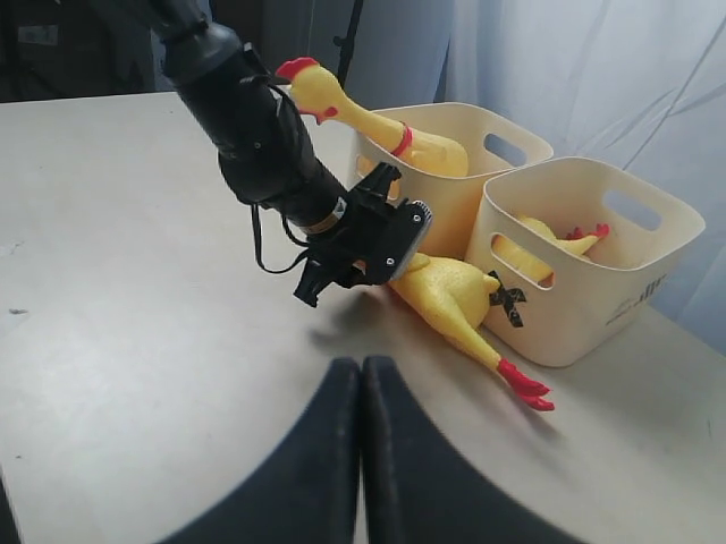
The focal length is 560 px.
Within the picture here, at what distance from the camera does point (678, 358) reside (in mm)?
639

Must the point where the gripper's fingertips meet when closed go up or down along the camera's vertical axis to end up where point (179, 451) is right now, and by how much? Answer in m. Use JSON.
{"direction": "down", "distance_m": 0.125}

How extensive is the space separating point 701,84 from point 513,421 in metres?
0.524

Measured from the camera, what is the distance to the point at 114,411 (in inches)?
17.97

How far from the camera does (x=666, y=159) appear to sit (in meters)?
0.792

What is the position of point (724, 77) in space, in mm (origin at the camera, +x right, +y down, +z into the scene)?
(456, -214, 709)

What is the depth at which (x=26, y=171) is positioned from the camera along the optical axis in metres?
0.714

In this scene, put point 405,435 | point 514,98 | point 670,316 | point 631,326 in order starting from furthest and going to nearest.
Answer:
1. point 514,98
2. point 670,316
3. point 631,326
4. point 405,435

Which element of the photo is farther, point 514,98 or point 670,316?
point 514,98

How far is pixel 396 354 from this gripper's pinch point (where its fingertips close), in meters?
0.451

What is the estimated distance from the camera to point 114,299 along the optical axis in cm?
55.8

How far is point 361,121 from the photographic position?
60.4 cm

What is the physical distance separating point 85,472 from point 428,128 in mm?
575

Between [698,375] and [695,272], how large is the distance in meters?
0.227

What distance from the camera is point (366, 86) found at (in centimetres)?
155.2

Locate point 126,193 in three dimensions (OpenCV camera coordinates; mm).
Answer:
(-299, -70, 716)

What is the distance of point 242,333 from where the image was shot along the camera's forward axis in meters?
0.551

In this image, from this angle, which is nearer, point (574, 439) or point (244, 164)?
point (244, 164)

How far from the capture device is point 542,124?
958mm

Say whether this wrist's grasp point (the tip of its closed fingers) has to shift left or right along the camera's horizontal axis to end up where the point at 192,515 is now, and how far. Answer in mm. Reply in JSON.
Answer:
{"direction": "left", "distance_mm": 121}

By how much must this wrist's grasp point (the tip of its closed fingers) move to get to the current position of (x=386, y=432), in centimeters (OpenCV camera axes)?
(0.2, -0.6, -3.5)

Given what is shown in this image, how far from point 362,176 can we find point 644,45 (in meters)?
0.451

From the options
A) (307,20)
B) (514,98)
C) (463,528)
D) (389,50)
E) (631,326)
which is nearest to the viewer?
(463,528)

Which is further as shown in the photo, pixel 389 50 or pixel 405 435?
pixel 389 50

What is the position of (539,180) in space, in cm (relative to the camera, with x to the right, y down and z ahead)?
(21.5, -8.1, 67.5)

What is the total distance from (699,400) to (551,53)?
576 millimetres

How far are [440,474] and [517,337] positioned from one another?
53.7 cm
